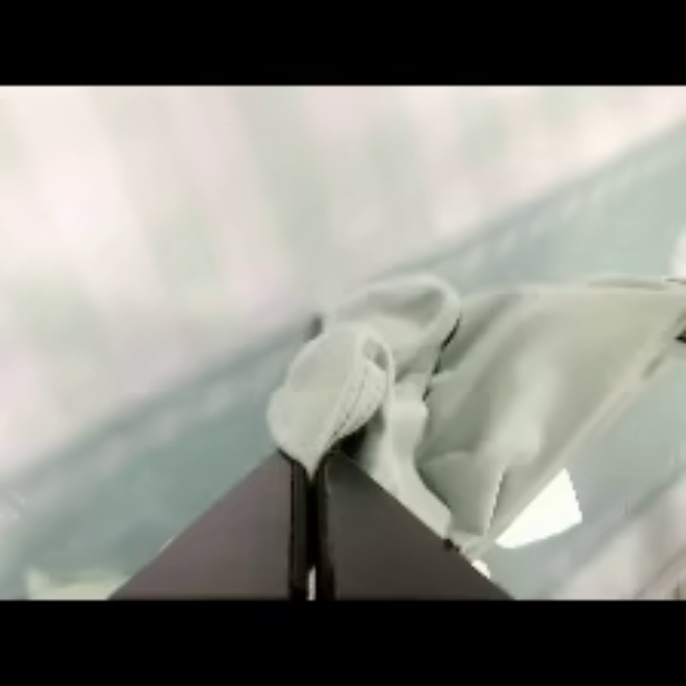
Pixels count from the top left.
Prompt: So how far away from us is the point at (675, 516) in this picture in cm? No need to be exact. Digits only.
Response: 65

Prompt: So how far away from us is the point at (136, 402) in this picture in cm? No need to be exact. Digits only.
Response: 42

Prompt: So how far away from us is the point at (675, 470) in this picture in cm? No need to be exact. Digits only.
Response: 65

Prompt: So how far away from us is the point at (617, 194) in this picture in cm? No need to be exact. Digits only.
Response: 59

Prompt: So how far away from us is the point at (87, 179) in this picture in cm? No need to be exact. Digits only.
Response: 39

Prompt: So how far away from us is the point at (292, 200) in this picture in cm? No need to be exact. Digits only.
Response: 45

